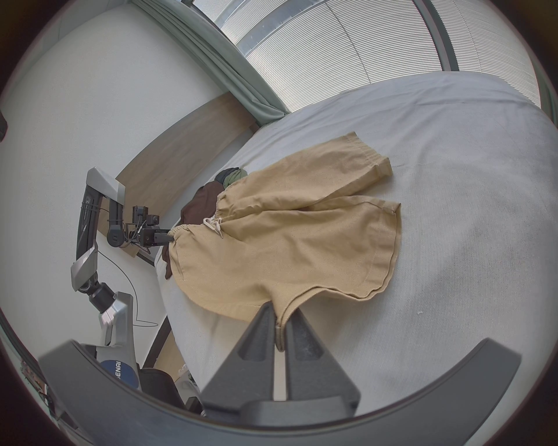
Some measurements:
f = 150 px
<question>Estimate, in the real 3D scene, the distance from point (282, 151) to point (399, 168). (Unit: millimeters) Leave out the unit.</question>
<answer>414</answer>
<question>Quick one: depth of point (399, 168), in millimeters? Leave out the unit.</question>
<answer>190</answer>
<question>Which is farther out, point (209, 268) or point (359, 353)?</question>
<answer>point (209, 268)</answer>
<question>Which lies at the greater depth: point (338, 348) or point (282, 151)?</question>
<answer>point (282, 151)</answer>
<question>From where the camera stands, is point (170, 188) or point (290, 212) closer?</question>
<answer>point (290, 212)</answer>
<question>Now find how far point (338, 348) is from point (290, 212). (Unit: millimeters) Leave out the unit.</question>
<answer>202</answer>
